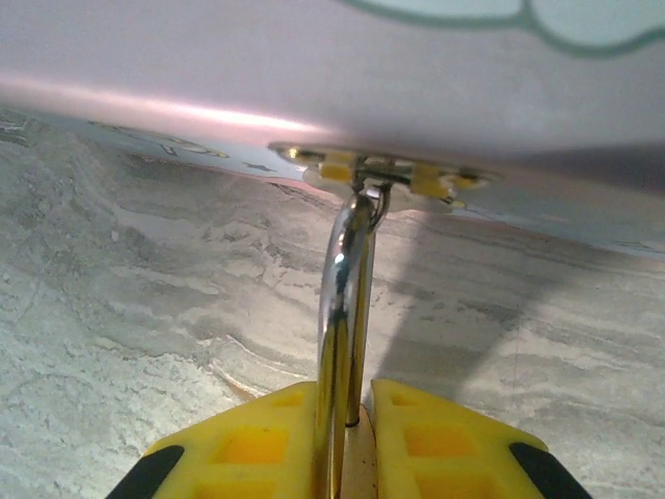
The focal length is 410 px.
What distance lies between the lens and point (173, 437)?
6.6 cm

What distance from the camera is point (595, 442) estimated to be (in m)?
0.099

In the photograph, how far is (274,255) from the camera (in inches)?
4.32

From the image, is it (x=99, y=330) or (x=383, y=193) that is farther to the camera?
(x=99, y=330)

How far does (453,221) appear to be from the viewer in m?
0.104

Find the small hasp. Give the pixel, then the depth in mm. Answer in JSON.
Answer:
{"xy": [379, 172], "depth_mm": 64}

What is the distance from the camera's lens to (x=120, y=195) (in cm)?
11.6

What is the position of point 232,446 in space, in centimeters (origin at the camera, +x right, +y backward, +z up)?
(-1.6, -6.6, -3.2)

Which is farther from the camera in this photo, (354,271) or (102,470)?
(102,470)

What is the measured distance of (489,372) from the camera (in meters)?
0.102

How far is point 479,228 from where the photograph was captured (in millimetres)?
103

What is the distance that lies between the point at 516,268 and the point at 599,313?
22 mm

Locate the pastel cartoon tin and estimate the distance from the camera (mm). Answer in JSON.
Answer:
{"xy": [311, 73], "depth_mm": 54}

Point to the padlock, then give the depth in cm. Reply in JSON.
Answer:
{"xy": [348, 301], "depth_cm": 6.9}

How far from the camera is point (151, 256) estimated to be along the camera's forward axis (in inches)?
4.51

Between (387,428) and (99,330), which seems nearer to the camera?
(387,428)

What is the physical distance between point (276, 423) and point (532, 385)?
6.7 cm

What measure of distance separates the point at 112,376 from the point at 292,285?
2.33 inches

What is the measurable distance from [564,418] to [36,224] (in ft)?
0.506

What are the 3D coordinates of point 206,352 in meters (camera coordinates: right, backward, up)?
(-0.034, -0.112, -0.028)
